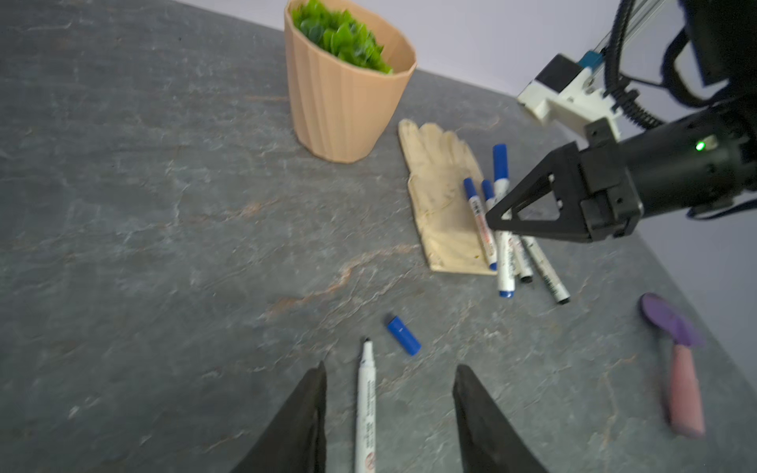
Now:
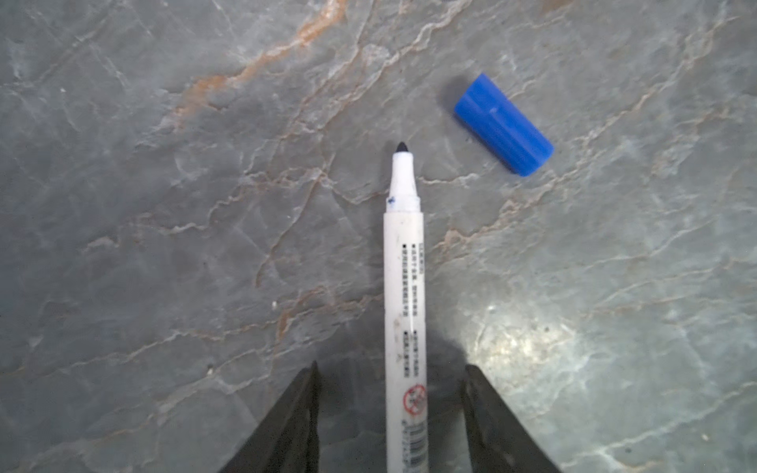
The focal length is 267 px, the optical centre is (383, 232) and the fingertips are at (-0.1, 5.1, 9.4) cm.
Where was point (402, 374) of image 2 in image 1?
[365, 446]
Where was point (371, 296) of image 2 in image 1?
[349, 410]
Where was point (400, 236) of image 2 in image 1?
[366, 378]
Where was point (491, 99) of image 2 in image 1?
[400, 325]
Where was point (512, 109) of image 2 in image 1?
[407, 330]
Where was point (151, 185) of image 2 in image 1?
[248, 345]
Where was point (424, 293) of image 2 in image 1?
[375, 405]
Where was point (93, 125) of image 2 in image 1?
[225, 313]
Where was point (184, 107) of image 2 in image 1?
[273, 310]
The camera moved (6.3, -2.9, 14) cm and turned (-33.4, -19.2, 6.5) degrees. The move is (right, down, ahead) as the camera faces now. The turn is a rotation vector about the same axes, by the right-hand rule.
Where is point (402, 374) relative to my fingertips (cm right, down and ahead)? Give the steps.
Match in image 1: (365, 446)
Lens distortion: small, but non-square pixels can throw off triangulation
Estimated depth ≈ 8.7 cm
Right of the camera ≈ 0.6 cm
Down from the camera ≈ 4.3 cm
From the fingertips = (right, down, depth) − fingertips = (0.6, 4.3, 8.7) − (-0.1, 5.1, 9.4) = (0.7, -0.8, -0.7) cm
Is that point where the fingertips would close? maybe
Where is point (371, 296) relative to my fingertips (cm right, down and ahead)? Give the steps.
Match in image 1: (349, 410)
Lens distortion: small
With the camera's turn undone = (349, 410) rotated by (33.4, 19.2, -6.5) degrees = (449, 232)
Parallax in x = 449 − 371 = 78 px
Pixels from centre = 449 − 383 = 66 px
Depth = (focal length × move right − pixels from centre × move ahead) / parallax = (267 × 6.3 − 66 × 14) / 78 = (1682.1 − 924) / 78 = 758.1 / 78 = 9.7 cm
Right of the camera = (x − centre x) × depth / focal length = (371 − 383) × 9.7 / 267 = -0.4 cm
Down from the camera = (y − centre y) × depth / focal length = (296 − 232) × 9.7 / 267 = 2.3 cm
From the fingertips = (right, down, depth) − fingertips = (-0.4, 2.3, 9.7) − (-0.1, 5.1, 9.4) = (-0.3, -2.8, 0.3) cm
Is that point where the fingertips would close? no
